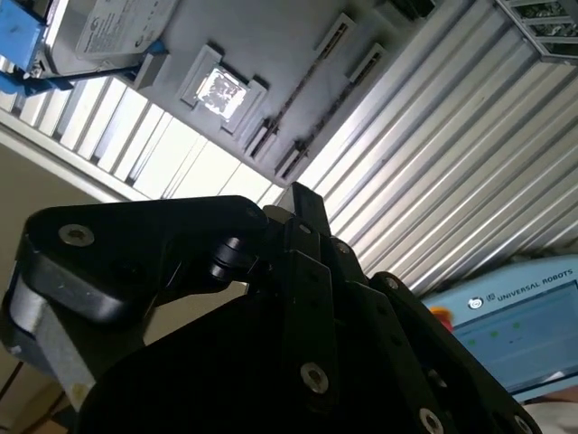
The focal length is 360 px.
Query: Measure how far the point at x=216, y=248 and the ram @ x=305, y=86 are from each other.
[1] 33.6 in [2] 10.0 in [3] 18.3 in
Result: 2
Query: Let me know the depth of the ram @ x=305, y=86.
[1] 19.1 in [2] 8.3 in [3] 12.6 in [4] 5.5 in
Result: 3
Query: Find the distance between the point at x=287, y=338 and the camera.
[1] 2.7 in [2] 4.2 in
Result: 1
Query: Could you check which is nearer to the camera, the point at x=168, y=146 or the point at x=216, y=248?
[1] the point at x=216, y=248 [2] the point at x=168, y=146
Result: 1
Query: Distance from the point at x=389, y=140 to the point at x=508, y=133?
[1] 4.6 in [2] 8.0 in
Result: 1
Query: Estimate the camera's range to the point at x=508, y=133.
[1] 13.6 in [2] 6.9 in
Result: 1
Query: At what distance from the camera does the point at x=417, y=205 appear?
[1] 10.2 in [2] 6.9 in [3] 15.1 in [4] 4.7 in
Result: 3
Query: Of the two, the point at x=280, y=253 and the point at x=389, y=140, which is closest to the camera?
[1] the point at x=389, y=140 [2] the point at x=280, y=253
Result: 2
